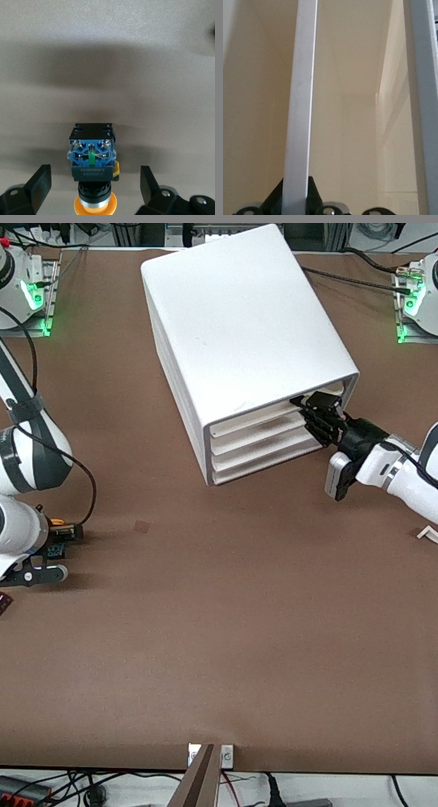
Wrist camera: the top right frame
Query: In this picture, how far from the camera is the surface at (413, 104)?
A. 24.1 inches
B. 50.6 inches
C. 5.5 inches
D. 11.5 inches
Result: C. 5.5 inches
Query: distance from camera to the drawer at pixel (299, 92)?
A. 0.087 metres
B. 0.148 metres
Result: B. 0.148 metres
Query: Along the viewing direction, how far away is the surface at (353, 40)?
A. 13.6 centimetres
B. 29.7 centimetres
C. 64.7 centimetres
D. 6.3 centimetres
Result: B. 29.7 centimetres
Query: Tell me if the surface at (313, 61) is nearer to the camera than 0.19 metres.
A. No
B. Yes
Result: B. Yes
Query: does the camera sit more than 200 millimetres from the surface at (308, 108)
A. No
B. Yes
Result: A. No
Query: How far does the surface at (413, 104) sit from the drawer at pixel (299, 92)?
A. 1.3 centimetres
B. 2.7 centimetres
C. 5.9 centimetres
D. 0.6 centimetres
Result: C. 5.9 centimetres
